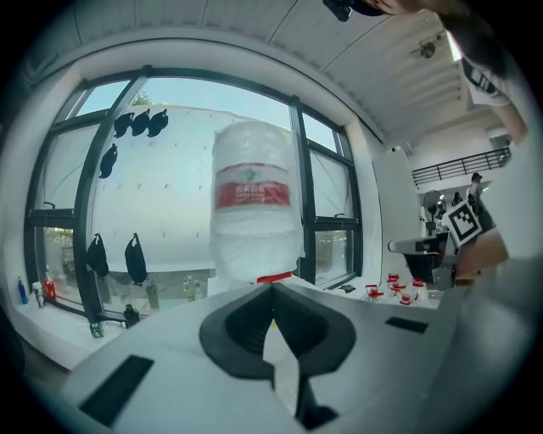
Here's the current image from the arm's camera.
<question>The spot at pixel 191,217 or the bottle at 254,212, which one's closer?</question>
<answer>the bottle at 254,212</answer>
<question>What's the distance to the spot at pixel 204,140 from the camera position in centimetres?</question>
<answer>approximately 85.1 centimetres</answer>
